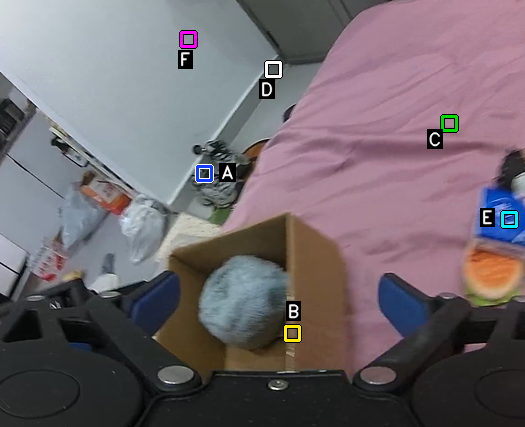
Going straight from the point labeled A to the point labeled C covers 1018 mm.
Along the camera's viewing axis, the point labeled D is 1581 mm out.
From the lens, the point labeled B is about 216 mm away.
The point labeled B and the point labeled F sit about 1378 mm from each other.
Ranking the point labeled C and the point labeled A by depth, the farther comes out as the point labeled A.
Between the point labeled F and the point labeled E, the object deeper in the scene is the point labeled F.
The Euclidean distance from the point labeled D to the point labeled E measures 1556 mm.
